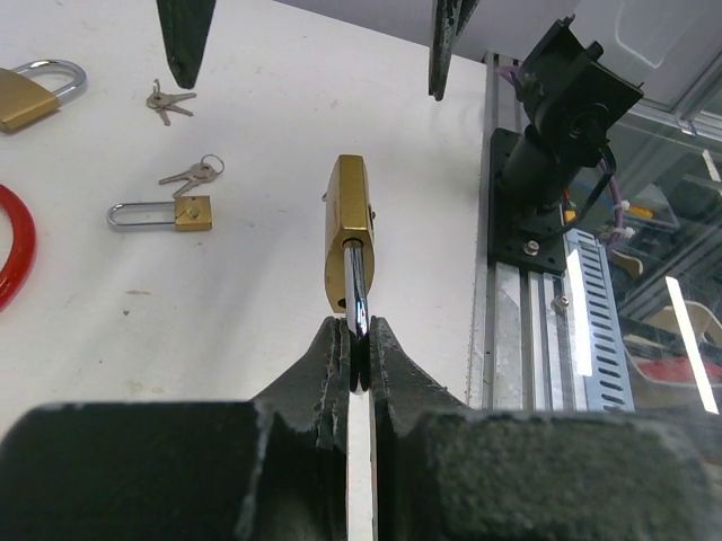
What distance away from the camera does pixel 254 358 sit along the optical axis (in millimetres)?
284

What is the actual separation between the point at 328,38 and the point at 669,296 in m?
0.486

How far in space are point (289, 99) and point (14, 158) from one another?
0.249 meters

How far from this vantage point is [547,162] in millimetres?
379

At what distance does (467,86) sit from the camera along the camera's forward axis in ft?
1.836

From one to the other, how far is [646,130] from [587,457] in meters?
0.722

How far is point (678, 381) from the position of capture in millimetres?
344

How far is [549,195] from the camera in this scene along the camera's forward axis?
40.3 cm

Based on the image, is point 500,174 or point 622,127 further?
point 622,127

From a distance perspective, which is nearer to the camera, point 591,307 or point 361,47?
point 591,307

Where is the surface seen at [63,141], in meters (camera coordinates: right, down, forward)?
(-0.249, -0.112, 0.366)

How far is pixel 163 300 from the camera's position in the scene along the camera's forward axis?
0.972ft

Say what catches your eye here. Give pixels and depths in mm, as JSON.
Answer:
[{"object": "padlock", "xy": [350, 231], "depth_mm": 144}]

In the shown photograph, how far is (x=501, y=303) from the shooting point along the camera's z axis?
1.173ft

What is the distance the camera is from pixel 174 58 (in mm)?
156

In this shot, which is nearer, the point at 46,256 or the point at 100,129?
the point at 46,256

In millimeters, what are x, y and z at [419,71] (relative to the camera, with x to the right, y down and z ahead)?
(73, -258, 557)

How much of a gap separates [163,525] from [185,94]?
0.474 metres
